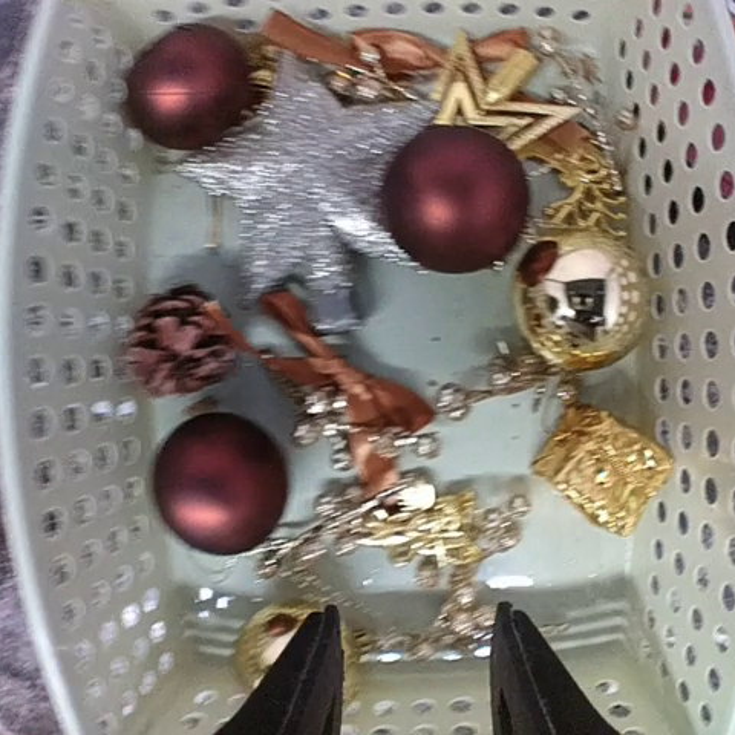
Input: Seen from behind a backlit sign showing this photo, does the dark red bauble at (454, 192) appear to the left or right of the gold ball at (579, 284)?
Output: right
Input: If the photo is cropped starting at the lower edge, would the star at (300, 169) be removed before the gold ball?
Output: no
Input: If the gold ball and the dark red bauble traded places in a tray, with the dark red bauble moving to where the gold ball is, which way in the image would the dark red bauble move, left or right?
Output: right
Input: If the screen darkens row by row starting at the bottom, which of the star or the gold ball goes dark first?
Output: the gold ball
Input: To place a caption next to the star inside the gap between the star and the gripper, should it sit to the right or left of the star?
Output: right
